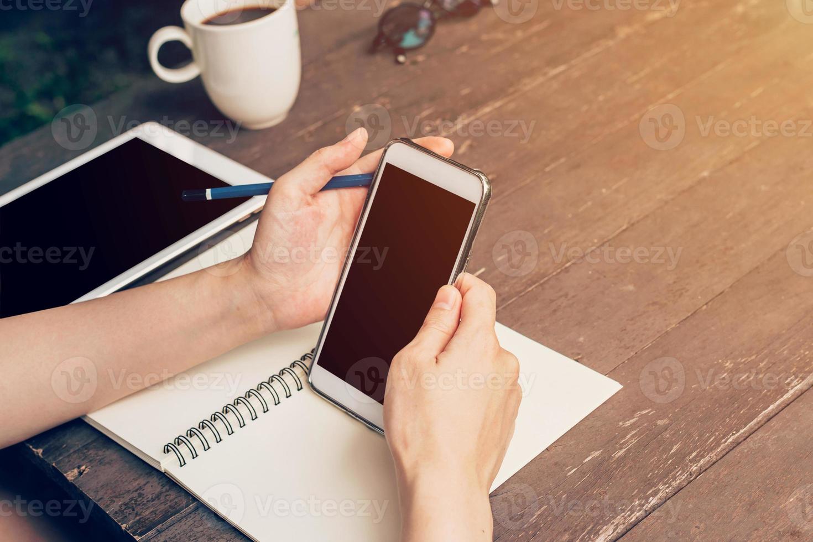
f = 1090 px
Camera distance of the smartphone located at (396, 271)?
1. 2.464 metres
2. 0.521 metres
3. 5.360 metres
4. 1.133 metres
2.
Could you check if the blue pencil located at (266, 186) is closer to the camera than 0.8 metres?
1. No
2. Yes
2.
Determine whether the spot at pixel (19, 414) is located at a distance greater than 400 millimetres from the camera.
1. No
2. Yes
2.
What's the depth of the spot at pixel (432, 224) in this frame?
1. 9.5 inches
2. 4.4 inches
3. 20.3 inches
3.
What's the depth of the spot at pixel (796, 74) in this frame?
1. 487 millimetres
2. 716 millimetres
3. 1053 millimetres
2.
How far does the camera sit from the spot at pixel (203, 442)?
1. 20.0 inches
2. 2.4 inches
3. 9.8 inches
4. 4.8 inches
1.
